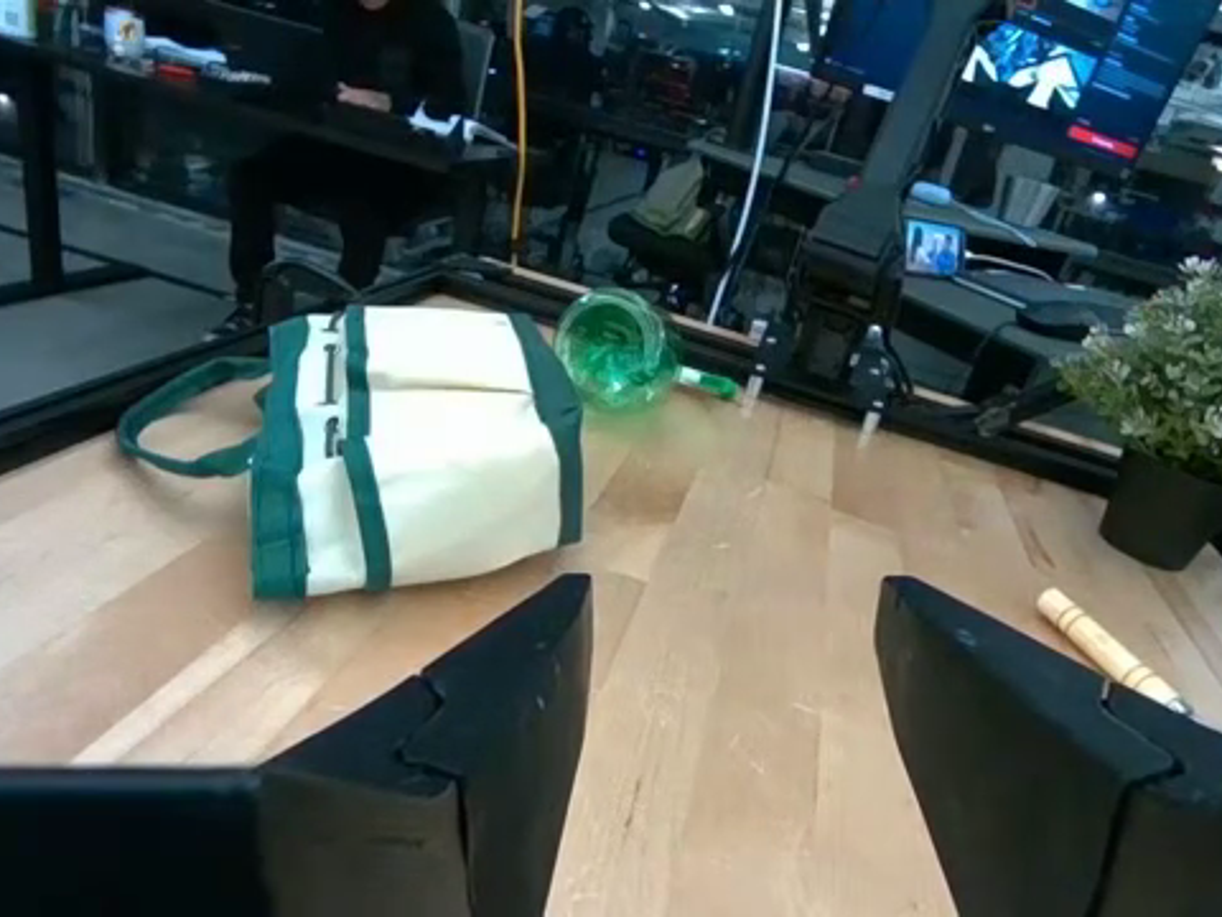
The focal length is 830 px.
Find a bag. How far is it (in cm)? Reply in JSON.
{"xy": [413, 454], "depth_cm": 35.3}
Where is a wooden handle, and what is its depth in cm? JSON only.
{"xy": [1075, 620], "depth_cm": 47.8}
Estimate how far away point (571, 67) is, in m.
3.335
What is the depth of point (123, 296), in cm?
281.4
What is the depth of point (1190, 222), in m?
3.410
